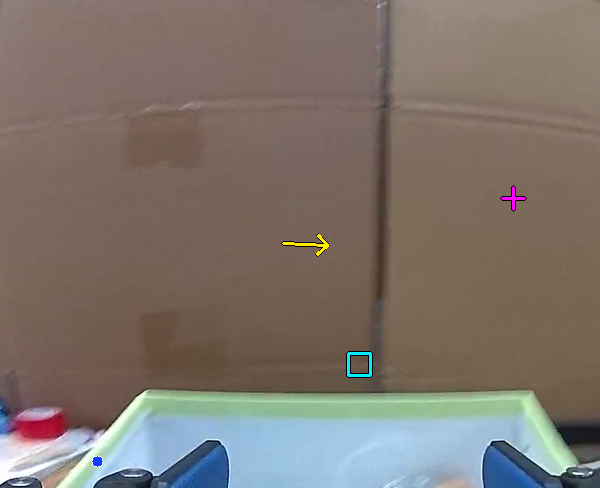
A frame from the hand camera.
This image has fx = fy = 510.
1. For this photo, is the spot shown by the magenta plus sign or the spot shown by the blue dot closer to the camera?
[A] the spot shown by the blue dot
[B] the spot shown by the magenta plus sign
A
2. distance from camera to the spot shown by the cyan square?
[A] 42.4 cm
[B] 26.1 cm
A
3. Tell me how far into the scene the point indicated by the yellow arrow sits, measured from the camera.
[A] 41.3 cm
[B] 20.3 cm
A
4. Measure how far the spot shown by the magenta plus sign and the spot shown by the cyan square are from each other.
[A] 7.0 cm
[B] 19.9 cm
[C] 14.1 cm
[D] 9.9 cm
B
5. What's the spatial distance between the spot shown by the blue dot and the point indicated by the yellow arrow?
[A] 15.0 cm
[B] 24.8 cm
B
